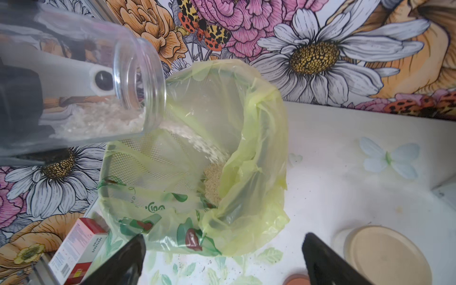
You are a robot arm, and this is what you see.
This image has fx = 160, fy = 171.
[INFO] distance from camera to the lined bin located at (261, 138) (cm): 16
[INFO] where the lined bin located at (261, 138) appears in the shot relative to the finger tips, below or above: above
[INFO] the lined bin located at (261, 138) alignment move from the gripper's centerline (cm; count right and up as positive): (4, 2)
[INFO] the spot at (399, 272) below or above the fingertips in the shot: below
